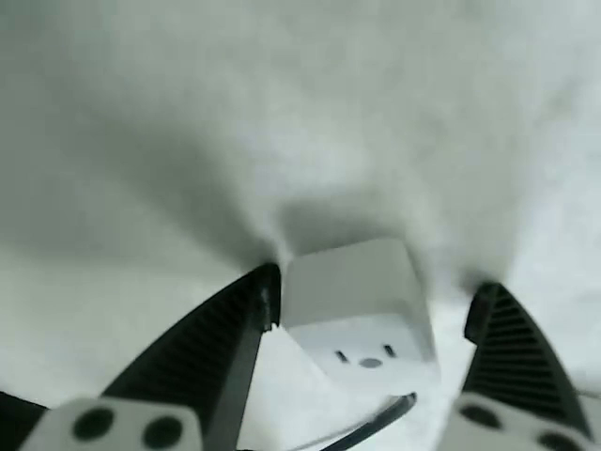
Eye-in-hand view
Please verify whether the lens is less than 0.07 meters from the white outlet socket at pixel <357, 311>.
a: Yes
b: No
Answer:
b
How far into the scene is the white table at pixel <189, 113>, counting from the camera?
a: 0.157 meters
b: 0.095 meters
Answer:
b
How far is the spot at pixel <310, 266> from me, looking through this camera?
a: 0.025 meters
b: 0.054 meters
c: 0.011 meters
d: 0.119 meters
Answer:
d
Which is nearer in depth, the spot at pixel <254, 267> or the spot at pixel <64, 173>?
a: the spot at pixel <64, 173>
b: the spot at pixel <254, 267>
Answer:
a
Say the depth of the spot at pixel <312, 312>.
a: 0.056 meters
b: 0.113 meters
Answer:
b
Depth to the spot at pixel <352, 364>, please.
a: 0.128 meters
b: 0.059 meters
c: 0.087 meters
Answer:
a
